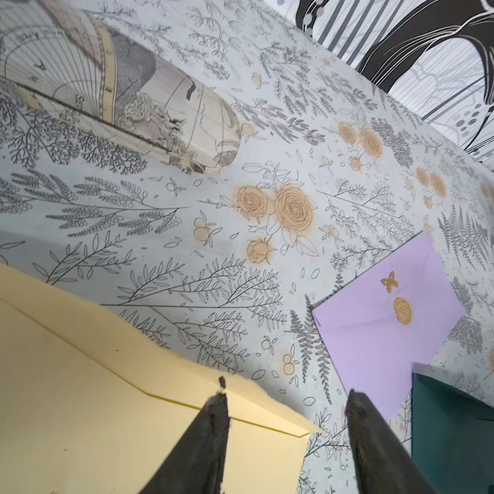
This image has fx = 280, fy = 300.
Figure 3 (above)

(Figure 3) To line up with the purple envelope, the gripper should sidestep right.
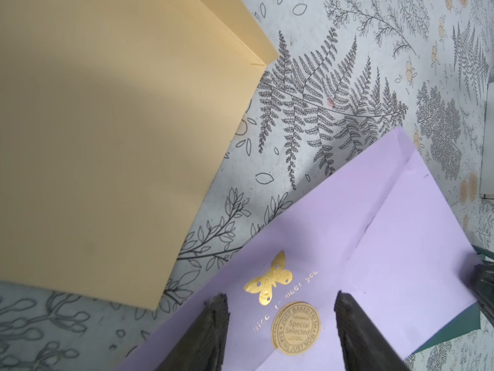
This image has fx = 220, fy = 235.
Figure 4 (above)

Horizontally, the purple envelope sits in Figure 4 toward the right.
